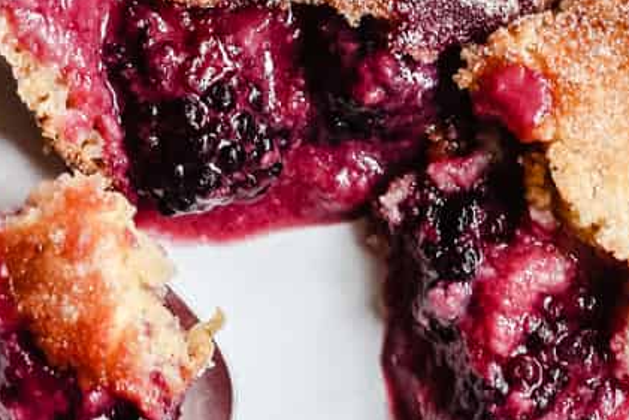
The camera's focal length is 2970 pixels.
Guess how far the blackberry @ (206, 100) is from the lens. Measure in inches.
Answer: 19.0 in, roughly.
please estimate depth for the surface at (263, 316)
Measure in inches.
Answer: Estimated at 19.9 in.
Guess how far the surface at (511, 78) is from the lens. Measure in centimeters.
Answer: Depth: 48.3 cm.
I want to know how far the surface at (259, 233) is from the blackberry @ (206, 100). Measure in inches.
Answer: Roughly 1.3 in in a straight line.
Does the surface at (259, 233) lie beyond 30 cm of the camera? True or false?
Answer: true
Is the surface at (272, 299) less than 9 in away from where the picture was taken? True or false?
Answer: false
